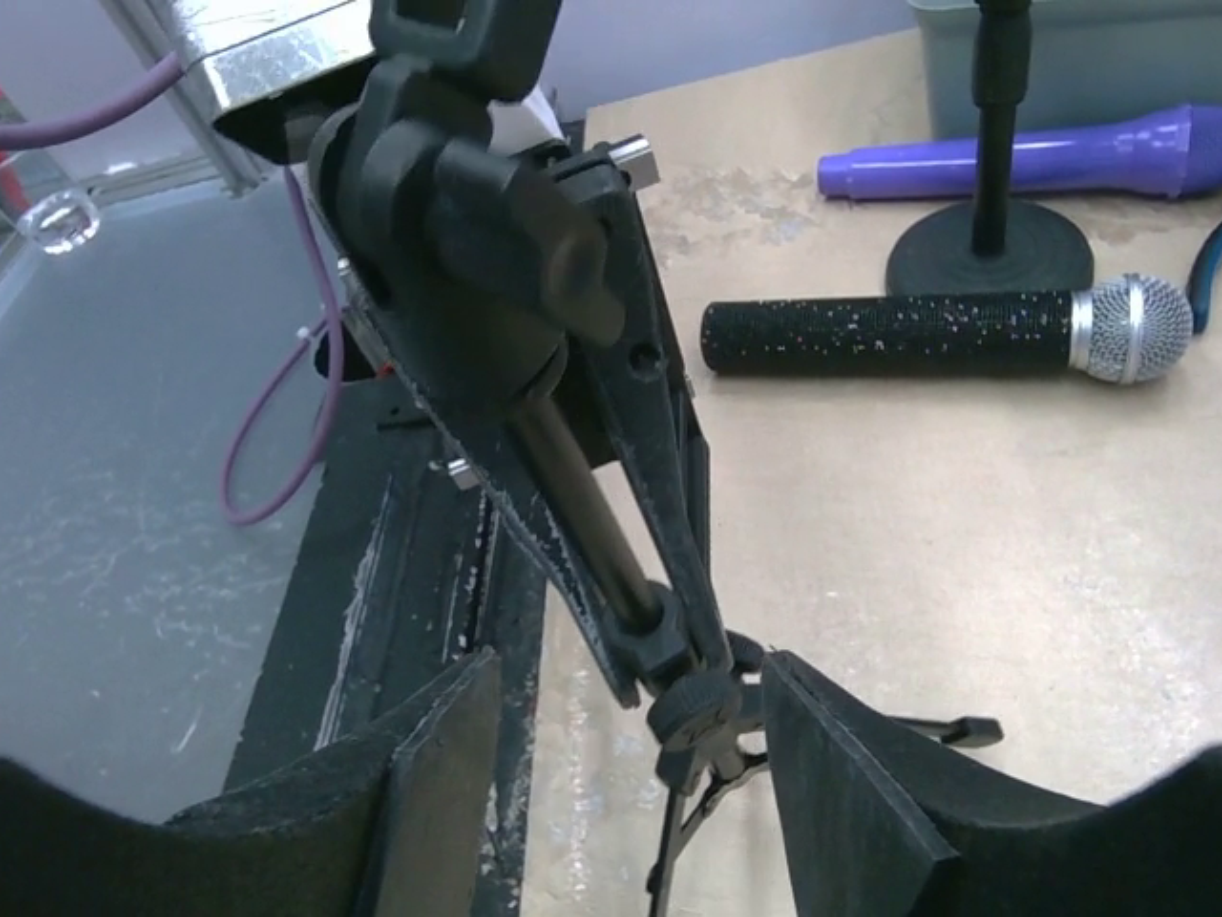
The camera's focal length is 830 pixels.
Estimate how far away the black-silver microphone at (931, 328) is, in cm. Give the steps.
Actual span: about 23.0 cm
Endpoints: (701, 328), (1190, 328)
Span in the image = 1190 - 701 = 489 px
Depth = focal length * actual span / span in the image = 830 * 23.0 / 489 = 39.0 cm
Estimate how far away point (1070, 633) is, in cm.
33.6
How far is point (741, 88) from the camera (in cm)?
67.8
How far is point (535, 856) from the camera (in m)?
0.34
